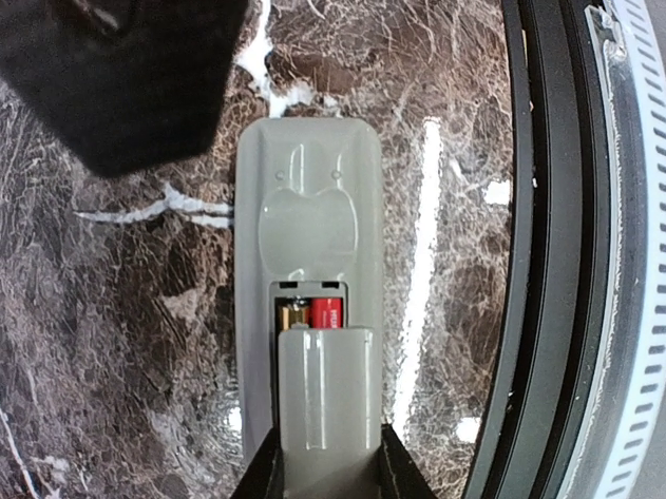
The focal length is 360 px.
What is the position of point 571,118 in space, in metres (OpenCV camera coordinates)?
(0.114, -0.062, 0.139)

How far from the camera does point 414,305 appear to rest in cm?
13.2

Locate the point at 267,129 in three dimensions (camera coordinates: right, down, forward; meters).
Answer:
(-0.021, -0.039, 0.112)

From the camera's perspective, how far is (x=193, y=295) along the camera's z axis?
0.128 meters

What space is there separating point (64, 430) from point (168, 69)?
6.93 inches

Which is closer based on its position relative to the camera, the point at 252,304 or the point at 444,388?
the point at 252,304

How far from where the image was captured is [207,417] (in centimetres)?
12.6

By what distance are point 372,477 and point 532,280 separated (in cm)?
10.5

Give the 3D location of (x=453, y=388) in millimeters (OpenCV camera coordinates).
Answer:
(48, 55, 132)

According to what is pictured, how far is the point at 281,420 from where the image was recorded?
0.252 feet

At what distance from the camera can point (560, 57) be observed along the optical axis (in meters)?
0.140

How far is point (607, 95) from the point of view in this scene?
138mm

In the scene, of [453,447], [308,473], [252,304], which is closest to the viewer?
[308,473]

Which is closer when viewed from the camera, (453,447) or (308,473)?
(308,473)

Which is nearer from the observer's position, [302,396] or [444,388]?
[302,396]

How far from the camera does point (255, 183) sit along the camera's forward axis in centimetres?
11.1

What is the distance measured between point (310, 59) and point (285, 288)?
0.303 feet

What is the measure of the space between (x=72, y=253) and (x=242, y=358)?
0.088 meters

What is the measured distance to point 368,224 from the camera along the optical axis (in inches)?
4.43

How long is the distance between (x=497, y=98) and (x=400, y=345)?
111 mm

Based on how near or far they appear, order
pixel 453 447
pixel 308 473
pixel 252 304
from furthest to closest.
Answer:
pixel 453 447 → pixel 252 304 → pixel 308 473

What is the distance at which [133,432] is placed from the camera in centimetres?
12.4

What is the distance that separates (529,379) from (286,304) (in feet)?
0.359
